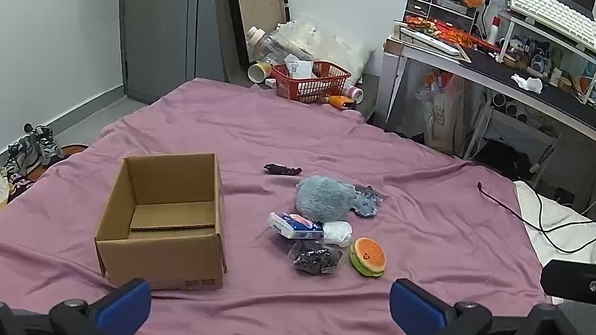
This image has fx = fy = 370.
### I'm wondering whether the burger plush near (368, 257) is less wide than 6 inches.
yes

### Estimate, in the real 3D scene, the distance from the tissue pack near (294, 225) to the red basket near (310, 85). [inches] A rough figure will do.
Going straight from the tissue pack to the red basket covers 22 inches.

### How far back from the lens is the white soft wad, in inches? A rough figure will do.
The camera is separated from the white soft wad by 21 inches.

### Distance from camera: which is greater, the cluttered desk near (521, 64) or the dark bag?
When the cluttered desk and the dark bag are compared by camera distance, the farther is the cluttered desk.

